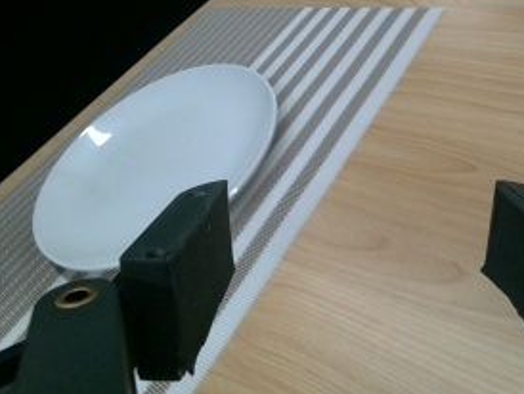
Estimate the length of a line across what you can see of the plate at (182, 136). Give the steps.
True size ≈ 19.9 cm
Edge pixels: (33, 235), (273, 91)
Apparent size = √((273 − 33)² + (235 − 91)²) = 280 px
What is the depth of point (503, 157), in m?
0.231
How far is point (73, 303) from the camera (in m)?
0.064
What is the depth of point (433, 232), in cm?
21.6
